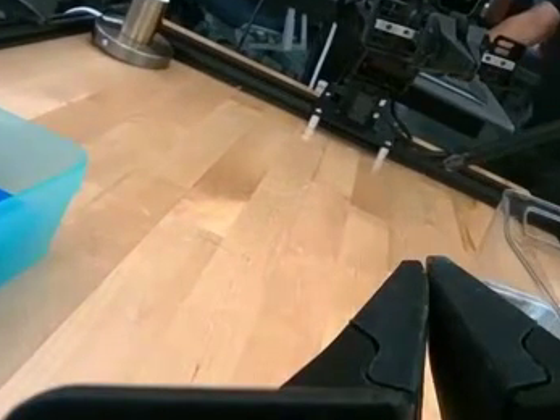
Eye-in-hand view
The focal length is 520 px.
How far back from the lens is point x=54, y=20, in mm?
656
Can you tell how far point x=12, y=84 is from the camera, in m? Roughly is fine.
0.51
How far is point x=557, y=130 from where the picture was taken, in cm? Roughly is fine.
69
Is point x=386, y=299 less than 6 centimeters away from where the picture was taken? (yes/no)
no
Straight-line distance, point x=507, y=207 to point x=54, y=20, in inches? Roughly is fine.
26
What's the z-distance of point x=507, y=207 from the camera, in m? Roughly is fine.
0.75
